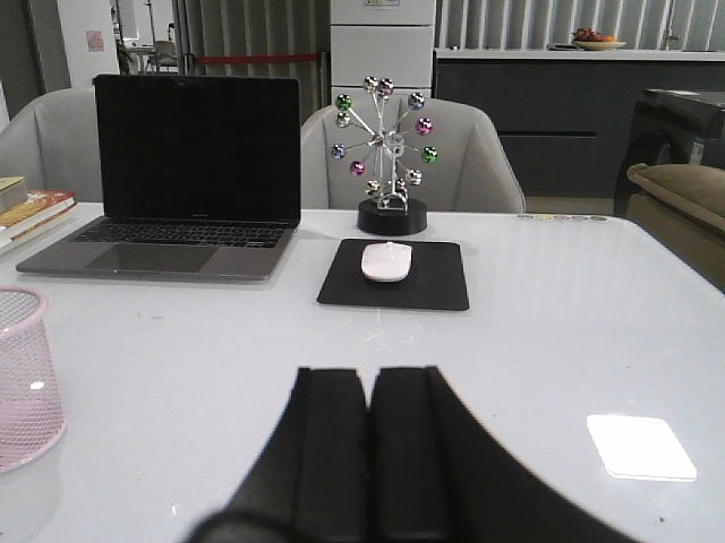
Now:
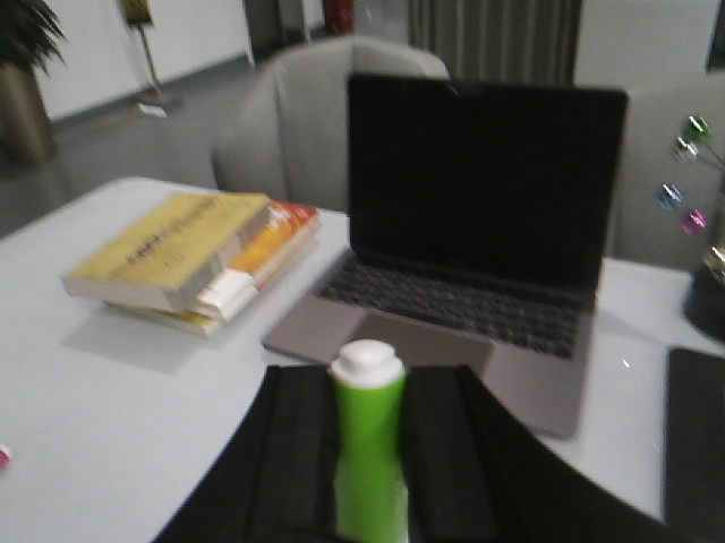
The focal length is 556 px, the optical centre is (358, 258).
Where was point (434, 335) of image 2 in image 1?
[172, 248]
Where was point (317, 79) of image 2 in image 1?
[74, 111]
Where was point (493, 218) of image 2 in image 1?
[218, 173]
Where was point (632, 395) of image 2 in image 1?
[313, 261]
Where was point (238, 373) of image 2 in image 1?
out of view
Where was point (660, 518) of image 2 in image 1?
[317, 301]
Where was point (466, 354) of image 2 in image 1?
[196, 254]
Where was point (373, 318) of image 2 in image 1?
[121, 246]
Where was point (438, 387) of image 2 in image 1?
on the gripper
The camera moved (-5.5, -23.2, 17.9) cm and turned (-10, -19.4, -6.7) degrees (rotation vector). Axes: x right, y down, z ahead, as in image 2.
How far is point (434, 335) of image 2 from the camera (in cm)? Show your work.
In image 1: (172, 248)
Lens distortion: small
Without the rotation = (172, 248) rotated by (10, 19.4, 6.7) degrees = (373, 142)
Shift in y = 142 - 335 = -193 px
Pixels from centre = 142 - 258 = -116 px
Depth = (focal length * move down - pixels from centre * move ahead) / shift = (556 * (-23.2) - (-116) * 17.9) / (-193) = (-12899.2 - (-2076.4)) / (-193) = -10822.8 / (-193) = 56.1 cm
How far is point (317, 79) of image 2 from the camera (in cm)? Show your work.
In image 1: (74, 111)
Lens distortion: small
Without the rotation = (74, 111) rotated by (10, 19.4, 6.7) degrees = (296, 1)
Shift in y = 1 - 79 = -78 px
Pixels from centre = 1 - 258 = -257 px
Depth = (focal length * move down - pixels from centre * move ahead) / shift = (556 * (-23.2) - (-257) * 17.9) / (-78) = (-12899.2 - (-4600.3)) / (-78) = -8298.9 / (-78) = 106.4 cm
